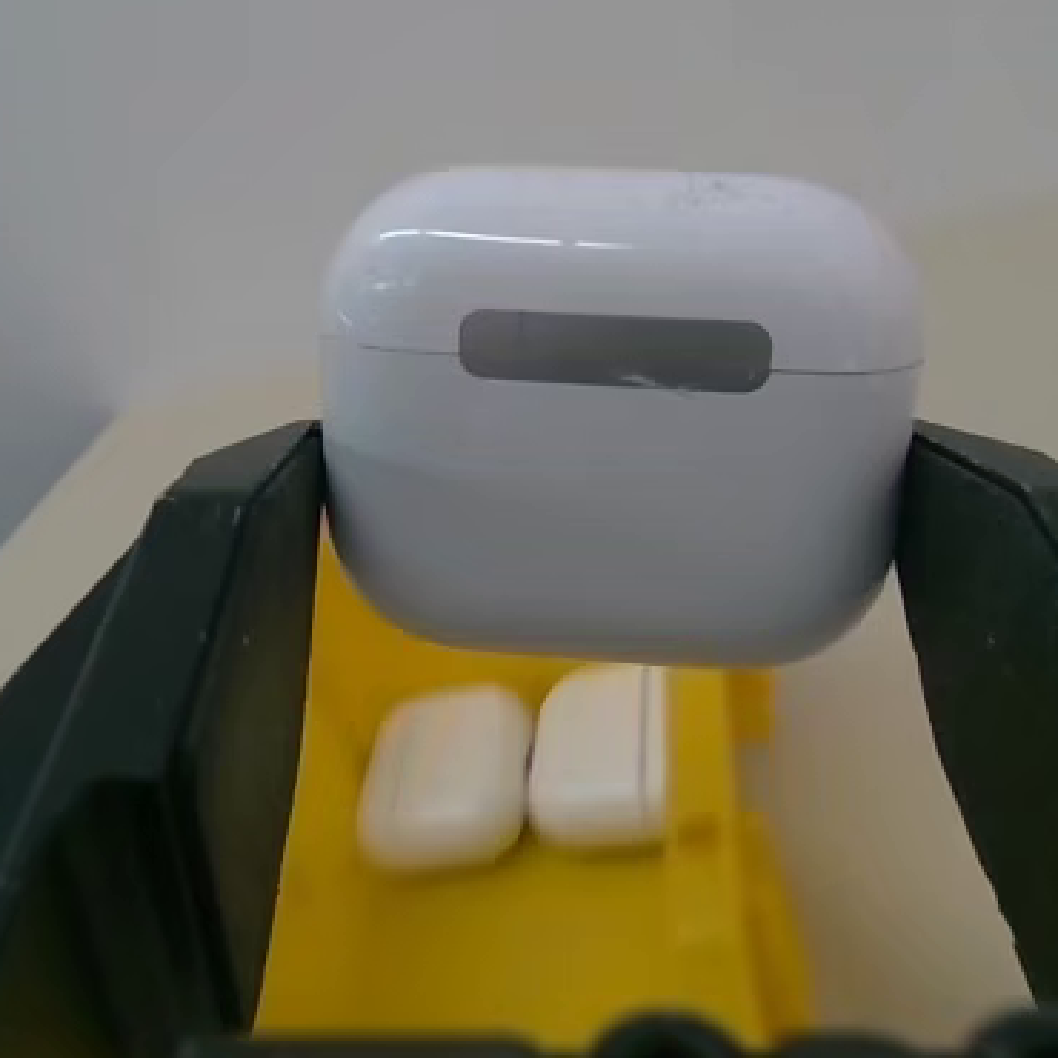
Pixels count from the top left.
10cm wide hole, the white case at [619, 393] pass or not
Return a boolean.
True
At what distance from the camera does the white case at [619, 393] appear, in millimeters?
88mm
